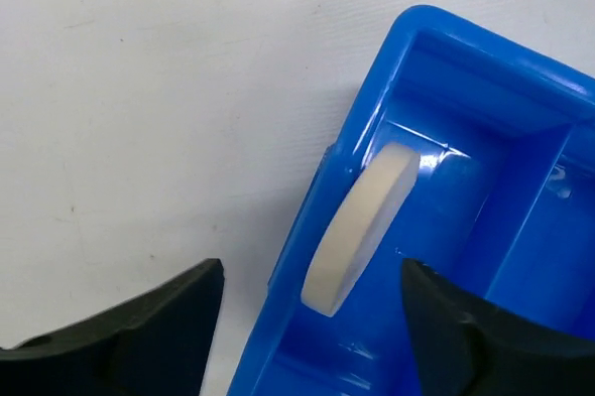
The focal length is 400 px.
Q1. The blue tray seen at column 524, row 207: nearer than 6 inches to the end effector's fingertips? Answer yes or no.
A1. yes

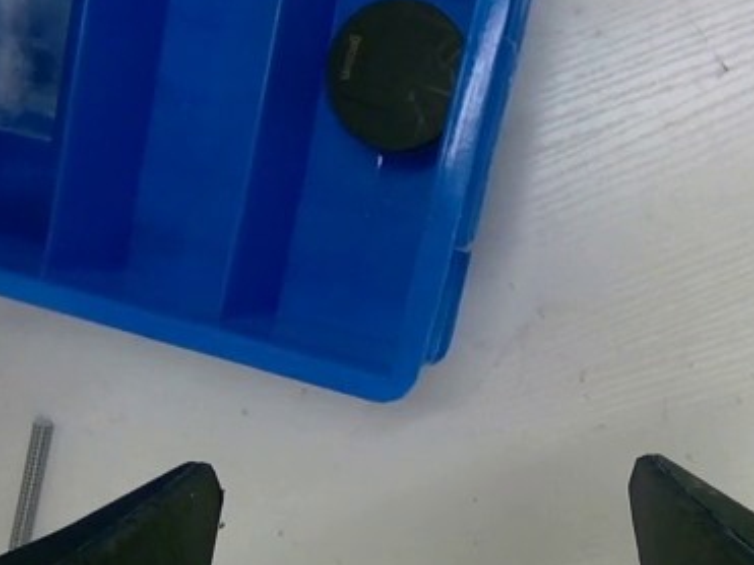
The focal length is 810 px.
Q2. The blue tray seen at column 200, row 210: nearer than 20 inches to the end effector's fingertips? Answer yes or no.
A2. yes

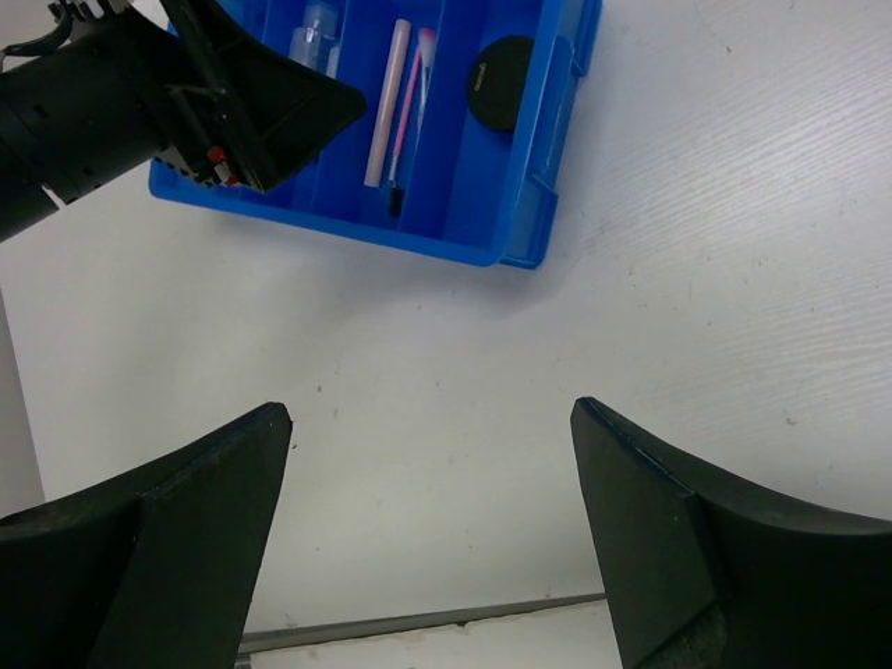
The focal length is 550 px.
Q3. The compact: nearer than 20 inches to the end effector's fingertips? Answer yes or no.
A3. yes

